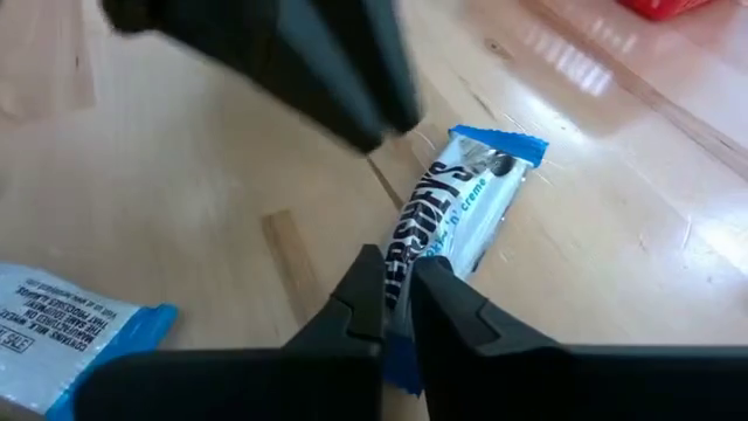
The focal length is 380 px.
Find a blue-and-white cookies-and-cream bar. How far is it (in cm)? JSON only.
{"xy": [450, 211], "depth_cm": 10.7}
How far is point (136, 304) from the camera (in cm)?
9.5
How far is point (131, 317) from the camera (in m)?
0.092
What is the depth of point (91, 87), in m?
0.132
